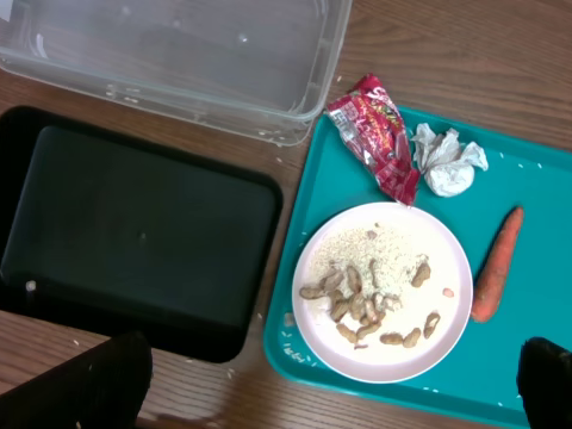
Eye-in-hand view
[request] Estimate the left/right move needed to align the gripper with the plate @ [402, 364].
1. left by 7.0 cm
2. right by 7.0 cm
[reply] 2. right by 7.0 cm
[request] Looking at this wrist-camera photo, should the end effector go up or down to be pointed right at the plate @ [402, 364]?
1. down
2. up
[reply] 1. down
[request] What forward distance along the approach axis separates the fingertips from the red wrapper?
1. 9.0 cm
2. 59.8 cm
3. 16.9 cm
4. 31.8 cm
[reply] 4. 31.8 cm
[request] Is the black tray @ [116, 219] positioned to the left or right of the gripper in this frame?
1. right
2. left
[reply] 2. left
